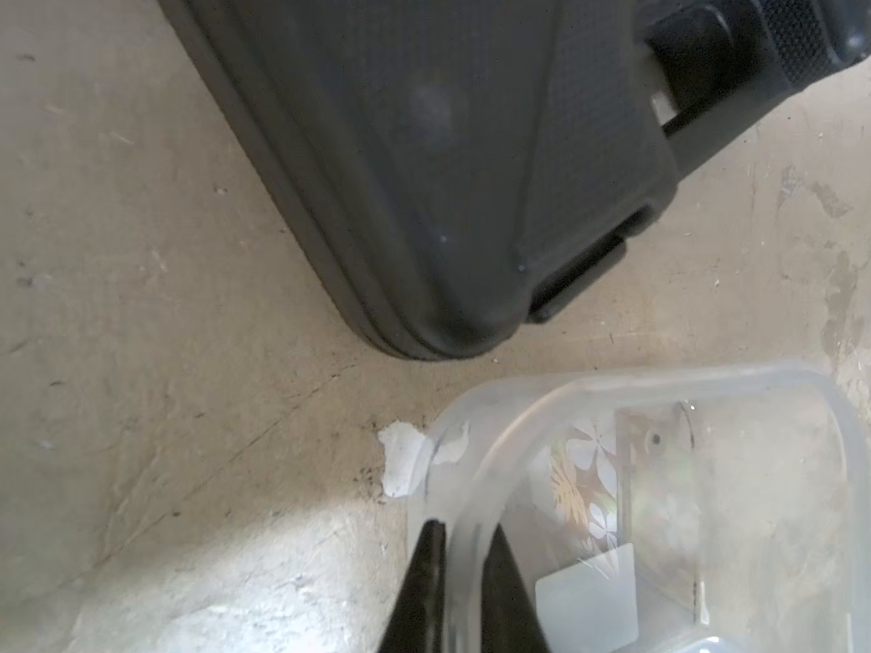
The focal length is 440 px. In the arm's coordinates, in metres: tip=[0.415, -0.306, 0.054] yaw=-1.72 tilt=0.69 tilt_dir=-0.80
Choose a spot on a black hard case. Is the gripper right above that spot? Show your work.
Black hard case: pixel (416, 61)
Where the gripper would land: (407, 491)
Error right in the image ≈ -0.022 m, ignoring height (the point only appears right of the landing spot because of the viewpoint)
Error up in the image ≈ 0.084 m
Image right, in the arm's axes = (cos(yaw), sin(yaw)) = (cos(-1.72), sin(-1.72)) = (-0.149, -0.989)
Image up, in the arm's axes = (-sin(yaw), cos(yaw)) = (0.989, -0.149)
Move = error right × image right + error up × image up = -0.022 × (-0.149, -0.989) + 0.084 × (0.989, -0.149) = (0.086, 0.009) m
Goal = tip + move = (0.415, -0.306) + (0.086, 0.009) = (0.501, -0.297) m
Length of the move = √(0.086² + 0.009²) = 0.086 m
Lined up (within 0.02 m)? 0.086 ≥ 0.02, so no
